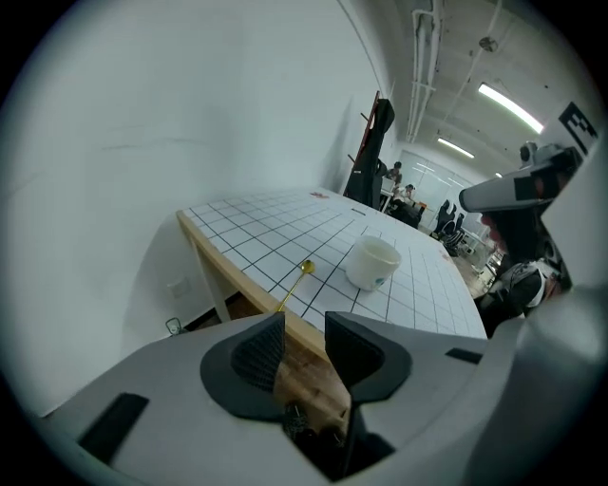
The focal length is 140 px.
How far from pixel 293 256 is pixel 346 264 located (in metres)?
0.133

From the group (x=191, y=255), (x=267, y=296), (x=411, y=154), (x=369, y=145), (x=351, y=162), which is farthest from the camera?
(x=411, y=154)

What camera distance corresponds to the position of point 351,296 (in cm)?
26.0

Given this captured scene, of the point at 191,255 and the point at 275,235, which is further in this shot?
the point at 191,255

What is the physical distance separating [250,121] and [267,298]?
625mm

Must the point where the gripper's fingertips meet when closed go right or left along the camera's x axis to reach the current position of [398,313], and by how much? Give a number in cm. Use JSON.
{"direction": "right", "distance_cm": 18.1}

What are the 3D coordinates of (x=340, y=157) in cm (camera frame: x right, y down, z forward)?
(34.4, -81.4, 122.0)

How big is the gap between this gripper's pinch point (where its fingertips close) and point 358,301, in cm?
18.2

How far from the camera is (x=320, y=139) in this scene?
2.789 feet

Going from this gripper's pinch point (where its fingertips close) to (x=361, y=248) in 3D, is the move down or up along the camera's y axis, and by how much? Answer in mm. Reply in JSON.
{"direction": "up", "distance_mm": 43}

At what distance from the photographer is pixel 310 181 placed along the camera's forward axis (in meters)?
1.015

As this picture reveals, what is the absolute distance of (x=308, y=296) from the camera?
0.240 metres

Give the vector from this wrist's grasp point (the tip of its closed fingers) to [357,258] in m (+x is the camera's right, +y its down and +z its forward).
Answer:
(0.094, -0.022, 0.154)

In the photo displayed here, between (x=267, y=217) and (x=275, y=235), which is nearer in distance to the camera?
(x=275, y=235)

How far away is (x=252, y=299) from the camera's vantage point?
22.2cm

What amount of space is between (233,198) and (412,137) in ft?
18.604

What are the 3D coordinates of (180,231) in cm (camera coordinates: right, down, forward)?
(-45.4, -4.2, 43.1)

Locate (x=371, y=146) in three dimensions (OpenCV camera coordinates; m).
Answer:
(0.564, -0.803, 0.999)

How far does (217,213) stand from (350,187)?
1.111 metres

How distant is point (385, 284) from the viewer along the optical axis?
30.8 centimetres

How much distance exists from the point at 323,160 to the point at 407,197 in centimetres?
465.3

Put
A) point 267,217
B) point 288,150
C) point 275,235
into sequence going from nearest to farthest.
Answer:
point 275,235
point 267,217
point 288,150

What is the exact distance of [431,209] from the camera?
3.858m

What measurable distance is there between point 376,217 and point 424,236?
34.5 cm

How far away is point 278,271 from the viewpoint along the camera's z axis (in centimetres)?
27.5

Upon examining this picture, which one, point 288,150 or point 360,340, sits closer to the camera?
point 360,340

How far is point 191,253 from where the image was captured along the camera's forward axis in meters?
0.505
